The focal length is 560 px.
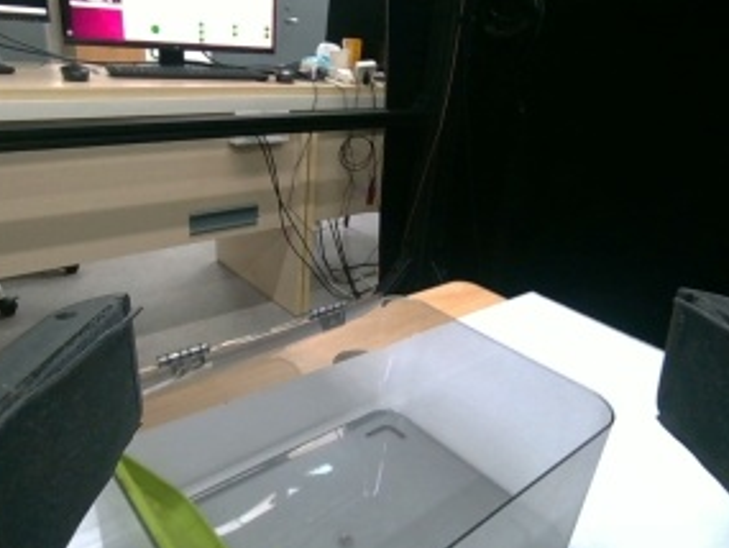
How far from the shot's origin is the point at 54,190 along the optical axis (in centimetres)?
124.0

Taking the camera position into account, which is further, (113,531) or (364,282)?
(364,282)

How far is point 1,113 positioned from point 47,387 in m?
1.275

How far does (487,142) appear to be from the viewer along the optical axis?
1.540 m

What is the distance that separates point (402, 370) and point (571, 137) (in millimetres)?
1160

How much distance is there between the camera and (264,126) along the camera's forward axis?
116.0 centimetres

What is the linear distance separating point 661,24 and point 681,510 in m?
1.110

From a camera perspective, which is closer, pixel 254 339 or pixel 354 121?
pixel 254 339

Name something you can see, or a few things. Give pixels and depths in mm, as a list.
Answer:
- box (436, 446): 398 mm
- wooden desk (54, 190): 1240 mm

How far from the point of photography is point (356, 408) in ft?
1.407

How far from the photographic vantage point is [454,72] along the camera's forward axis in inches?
54.69

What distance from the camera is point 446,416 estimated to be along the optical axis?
1.289ft

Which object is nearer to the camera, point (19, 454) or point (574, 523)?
point (19, 454)

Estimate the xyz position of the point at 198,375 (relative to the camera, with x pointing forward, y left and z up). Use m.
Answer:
(0.307, 0.093, -0.057)

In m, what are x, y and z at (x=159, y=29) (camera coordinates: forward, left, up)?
(1.569, 0.589, 0.702)

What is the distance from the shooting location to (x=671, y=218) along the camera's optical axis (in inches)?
48.62

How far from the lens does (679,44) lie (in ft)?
3.739

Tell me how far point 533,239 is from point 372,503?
130.9 centimetres
